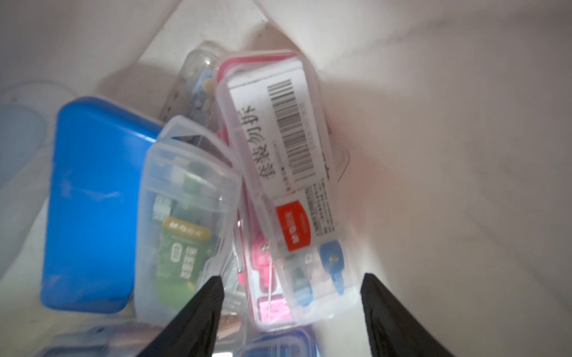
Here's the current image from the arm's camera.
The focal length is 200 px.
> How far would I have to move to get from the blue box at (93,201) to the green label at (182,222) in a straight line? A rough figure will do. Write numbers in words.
five centimetres
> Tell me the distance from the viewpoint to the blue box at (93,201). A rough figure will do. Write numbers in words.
eleven centimetres
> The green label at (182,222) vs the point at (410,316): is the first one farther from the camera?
yep
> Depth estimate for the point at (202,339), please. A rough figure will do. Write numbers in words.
eight centimetres
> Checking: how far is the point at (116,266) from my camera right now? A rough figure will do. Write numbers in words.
thirteen centimetres
